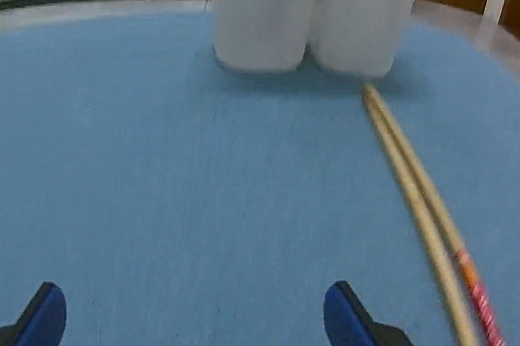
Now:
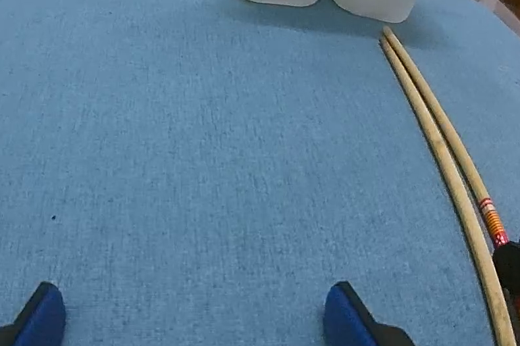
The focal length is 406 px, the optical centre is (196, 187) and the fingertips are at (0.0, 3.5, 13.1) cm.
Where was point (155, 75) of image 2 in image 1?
[145, 151]
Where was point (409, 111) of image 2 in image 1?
[388, 170]
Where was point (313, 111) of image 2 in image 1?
[295, 178]
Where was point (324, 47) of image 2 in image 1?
[305, 113]
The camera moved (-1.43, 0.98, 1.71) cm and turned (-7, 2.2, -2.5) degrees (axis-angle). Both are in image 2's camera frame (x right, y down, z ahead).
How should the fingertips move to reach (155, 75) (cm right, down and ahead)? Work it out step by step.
Match in image 1: (145, 151)
Lens distortion: small
Without the rotation = (145, 151) rotated by (7, -2.2, 2.5) degrees = (131, 97)
Disparity in x = 131 - 155 = -24 px
Pixels from centre = 131 - 196 = -65 px
Depth = (focal length * move right - pixels from centre * move ahead) / disparity = (406 * (-1.43) - (-65) * 1.71) / (-24) = (-580.58 - (-111.15)) / (-24) = -469.43 / (-24) = 19.6 cm
Right of the camera ≈ -2.0 cm
Down from the camera ≈ -5.6 cm
From the fingertips = (right, down, depth) - fingertips = (-2.0, -5.6, 19.6) - (0.0, 3.5, 13.1) = (-2.0, -9.1, 6.5) cm
Would the fingertips close on that exact spot? no
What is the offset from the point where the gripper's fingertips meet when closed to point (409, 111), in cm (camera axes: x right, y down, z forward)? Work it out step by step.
Match in image 1: (388, 170)
Lens distortion: too large to triangulate
Depth ≈ 19.1 cm
Right of the camera ≈ 11.3 cm
Down from the camera ≈ -4.0 cm
From the fingertips = (right, down, depth) - fingertips = (11.3, -4.0, 19.1) - (0.0, 3.5, 13.1) = (11.3, -7.5, 6.0) cm
Would the fingertips close on that exact spot? no
